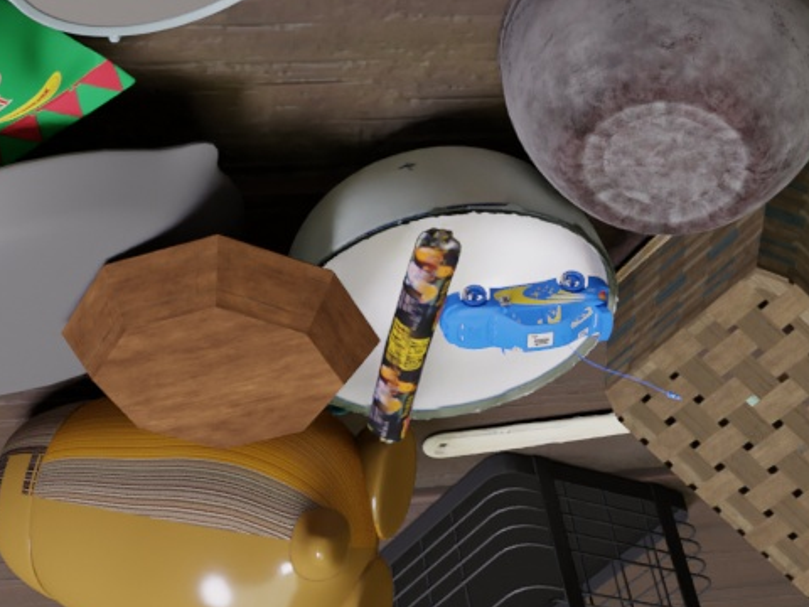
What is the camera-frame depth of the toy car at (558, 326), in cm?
65.7
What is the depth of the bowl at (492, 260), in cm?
70.8
